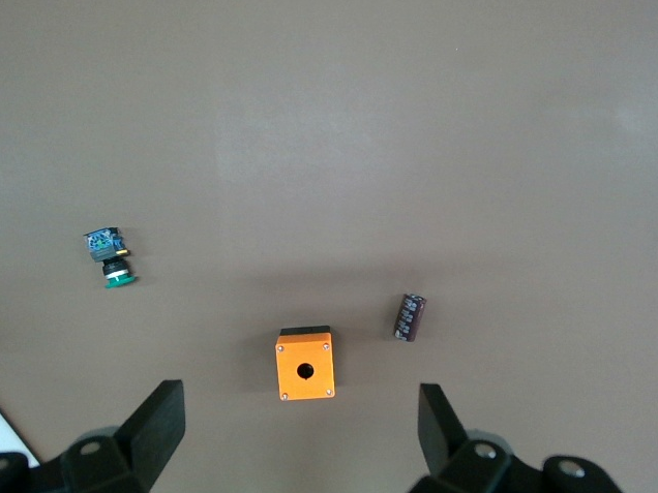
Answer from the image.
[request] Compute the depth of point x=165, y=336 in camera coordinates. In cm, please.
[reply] 57.3 centimeters
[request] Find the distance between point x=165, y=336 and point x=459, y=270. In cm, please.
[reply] 43.1 centimeters
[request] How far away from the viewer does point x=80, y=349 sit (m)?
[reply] 0.574 meters
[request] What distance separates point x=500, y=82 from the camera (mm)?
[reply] 531 millimeters
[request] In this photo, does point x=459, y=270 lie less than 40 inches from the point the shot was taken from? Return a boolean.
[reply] True
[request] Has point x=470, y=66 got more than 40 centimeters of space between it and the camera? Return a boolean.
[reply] True
